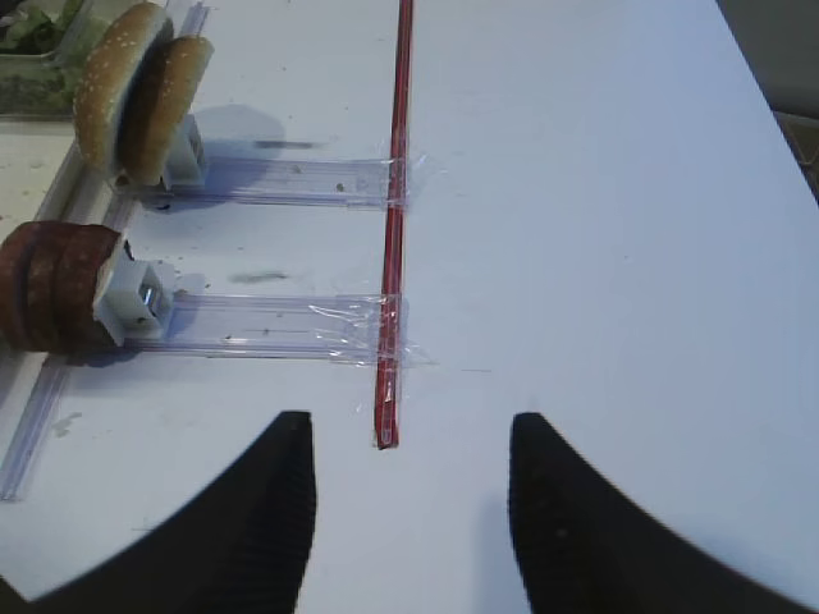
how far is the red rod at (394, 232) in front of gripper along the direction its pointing 265 mm
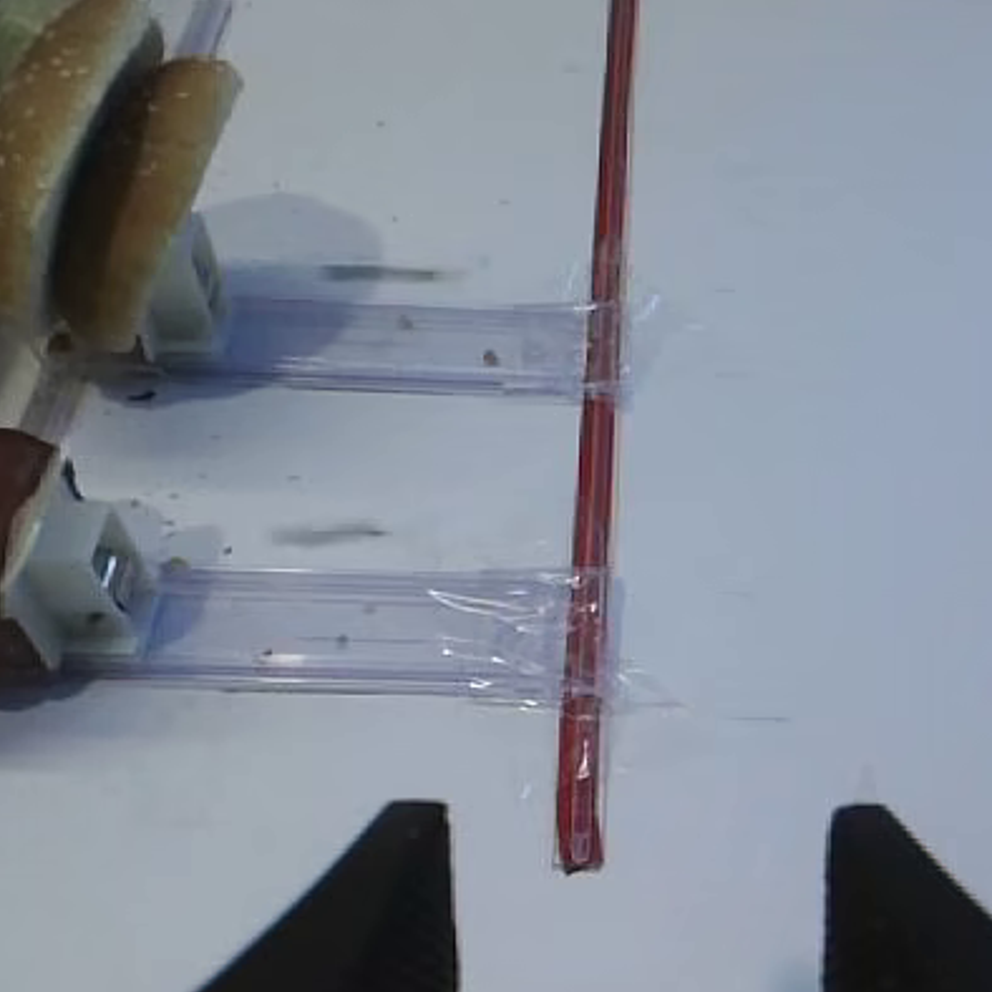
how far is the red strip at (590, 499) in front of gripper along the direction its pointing 247 mm
